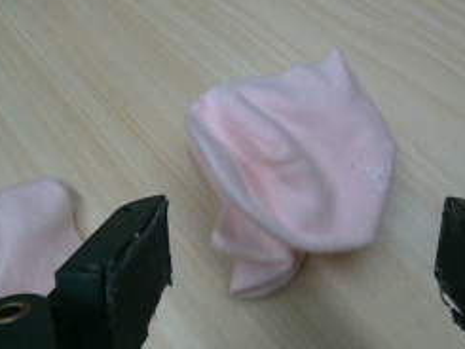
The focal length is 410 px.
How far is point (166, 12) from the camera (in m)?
0.209
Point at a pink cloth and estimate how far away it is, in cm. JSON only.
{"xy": [293, 145], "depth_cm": 13.7}
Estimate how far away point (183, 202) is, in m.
0.168
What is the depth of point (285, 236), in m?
0.131
